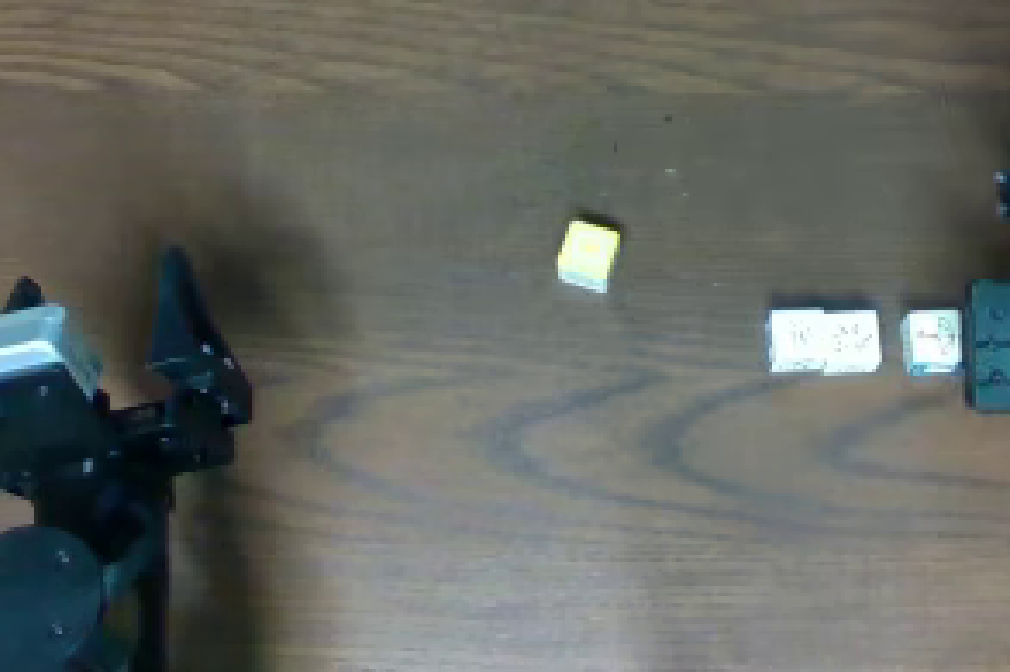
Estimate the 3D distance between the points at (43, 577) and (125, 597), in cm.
4.2
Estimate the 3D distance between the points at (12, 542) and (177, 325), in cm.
13.2
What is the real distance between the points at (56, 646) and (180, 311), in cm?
17.1
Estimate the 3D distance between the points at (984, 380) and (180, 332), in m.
0.385
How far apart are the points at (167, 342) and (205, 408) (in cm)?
4.7
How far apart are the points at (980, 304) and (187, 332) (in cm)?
38.0
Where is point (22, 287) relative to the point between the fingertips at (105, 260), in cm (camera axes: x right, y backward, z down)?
-3.6, 1.0, 1.3
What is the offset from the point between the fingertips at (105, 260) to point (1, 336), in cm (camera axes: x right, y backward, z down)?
-3.7, 3.3, 3.3
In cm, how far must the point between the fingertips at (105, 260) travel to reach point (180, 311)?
7.1
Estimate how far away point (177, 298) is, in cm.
71.5
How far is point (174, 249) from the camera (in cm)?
73.9
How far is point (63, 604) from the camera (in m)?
0.587
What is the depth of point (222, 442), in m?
0.722
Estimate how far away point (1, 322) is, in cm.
72.8
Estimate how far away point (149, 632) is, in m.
0.666
